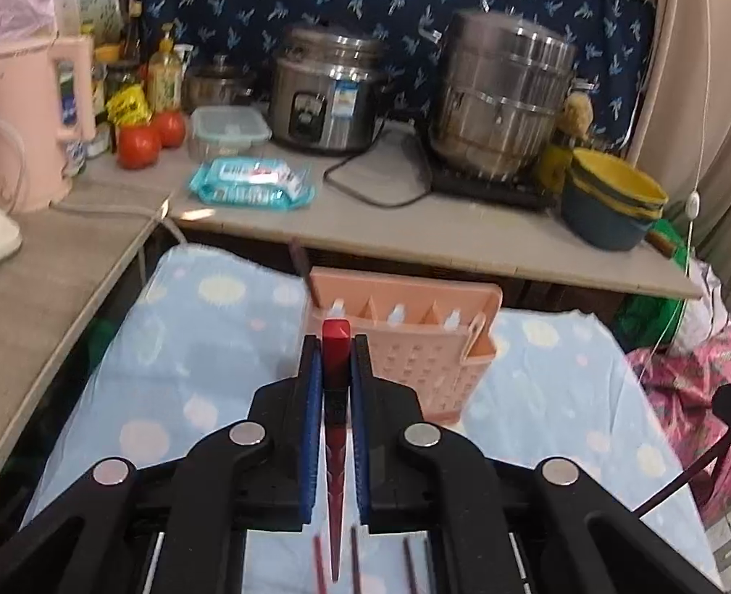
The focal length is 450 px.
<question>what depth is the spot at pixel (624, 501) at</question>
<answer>The depth is 40.5 cm.</answer>
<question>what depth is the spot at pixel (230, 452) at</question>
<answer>The depth is 7.3 cm.</answer>
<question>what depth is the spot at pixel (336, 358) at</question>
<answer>The depth is 11.6 cm.</answer>
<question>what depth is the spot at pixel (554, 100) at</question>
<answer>The depth is 75.3 cm.</answer>
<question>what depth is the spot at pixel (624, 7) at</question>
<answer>The depth is 87.5 cm.</answer>
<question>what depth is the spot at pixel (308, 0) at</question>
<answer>The depth is 92.1 cm.</answer>
